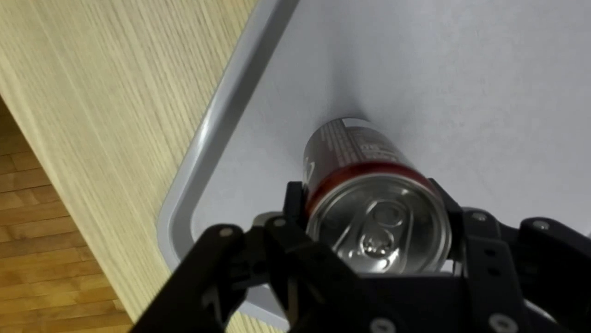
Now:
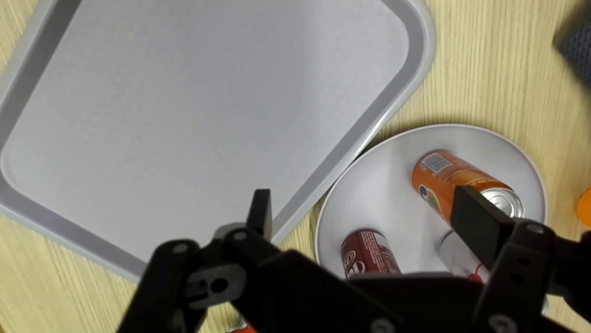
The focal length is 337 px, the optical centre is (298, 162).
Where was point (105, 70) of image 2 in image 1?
[331, 85]
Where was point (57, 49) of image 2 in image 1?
[268, 66]
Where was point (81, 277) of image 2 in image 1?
out of view
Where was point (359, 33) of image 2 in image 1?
out of view
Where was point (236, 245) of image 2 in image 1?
on the gripper
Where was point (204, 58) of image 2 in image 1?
[479, 44]
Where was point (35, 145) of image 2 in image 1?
[235, 201]
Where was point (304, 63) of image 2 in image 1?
out of view
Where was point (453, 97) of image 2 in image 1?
out of view
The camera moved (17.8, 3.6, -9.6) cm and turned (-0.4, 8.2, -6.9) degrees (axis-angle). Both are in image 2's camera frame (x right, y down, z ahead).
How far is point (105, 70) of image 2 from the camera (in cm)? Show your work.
Same point in image 1: (331, 85)
Lens distortion: small
Without the rotation = (331, 85) rotated by (0.4, -8.2, 6.9) degrees = (292, 85)
Disparity in x = 292 - 105 = 187 px
Pixels from centre = 292 - 298 = -6 px
Depth = (focal length · move right - pixels from centre · move ahead) / disparity = (337 · 17.8 - (-6) · (-9.6)) / 187 = (5998.6 - 57.6) / 187 = 5941 / 187 = 31.8 cm
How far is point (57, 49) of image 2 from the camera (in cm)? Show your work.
Same point in image 1: (268, 66)
Lens distortion: small
Without the rotation = (268, 66) rotated by (0.4, -8.2, 6.9) degrees = (231, 55)
Disparity in x = 231 - 57 = 174 px
Pixels from centre = 231 - 298 = -67 px
Depth = (focal length · move right - pixels from centre · move ahead) / disparity = (337 · 17.8 - (-67) · (-9.6)) / 174 = (5998.6 - 643.2) / 174 = 5355.4 / 174 = 30.8 cm
